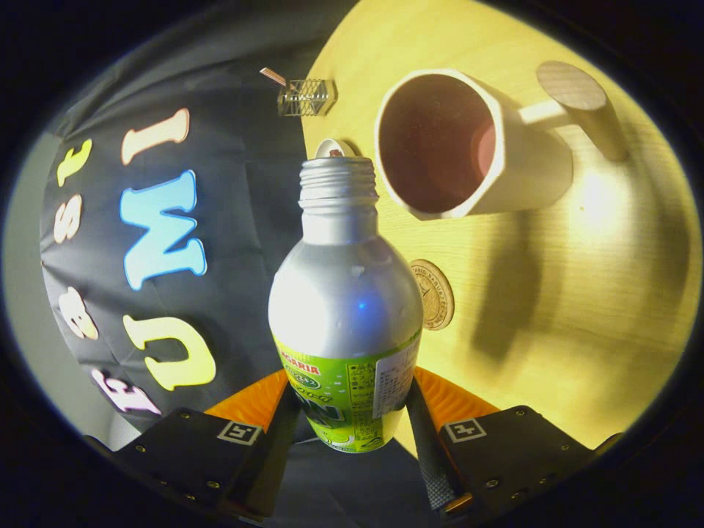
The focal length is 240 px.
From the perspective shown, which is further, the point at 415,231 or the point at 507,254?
the point at 415,231

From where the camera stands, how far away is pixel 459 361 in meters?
0.24

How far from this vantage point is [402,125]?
11.1 centimetres

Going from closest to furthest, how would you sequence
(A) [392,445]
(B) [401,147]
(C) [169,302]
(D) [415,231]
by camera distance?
(B) [401,147], (D) [415,231], (C) [169,302], (A) [392,445]

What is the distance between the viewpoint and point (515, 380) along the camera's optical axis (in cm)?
16.7

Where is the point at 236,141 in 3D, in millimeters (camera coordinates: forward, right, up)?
(569, -344, 425)

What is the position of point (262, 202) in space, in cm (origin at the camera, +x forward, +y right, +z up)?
(61.6, -24.6, 19.6)

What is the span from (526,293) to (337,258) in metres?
0.17

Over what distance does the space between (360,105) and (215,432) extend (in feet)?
1.41

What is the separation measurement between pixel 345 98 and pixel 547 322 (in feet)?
1.51

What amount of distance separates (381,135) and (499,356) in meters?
0.23

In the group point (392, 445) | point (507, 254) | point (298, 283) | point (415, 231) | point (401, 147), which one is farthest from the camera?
point (392, 445)

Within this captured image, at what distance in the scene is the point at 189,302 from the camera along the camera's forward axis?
553 mm

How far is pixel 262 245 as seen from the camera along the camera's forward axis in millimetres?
622

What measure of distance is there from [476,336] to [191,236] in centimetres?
68.2

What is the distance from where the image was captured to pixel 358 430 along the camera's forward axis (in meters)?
0.10

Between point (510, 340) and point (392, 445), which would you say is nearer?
point (510, 340)

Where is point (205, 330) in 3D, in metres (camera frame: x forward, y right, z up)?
(0.569, -0.418, -0.212)

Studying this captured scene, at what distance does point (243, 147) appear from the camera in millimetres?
580

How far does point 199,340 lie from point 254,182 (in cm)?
54.3

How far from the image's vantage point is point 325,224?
0.08 m

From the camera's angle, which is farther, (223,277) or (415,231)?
(223,277)

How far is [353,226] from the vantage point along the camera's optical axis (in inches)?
3.14
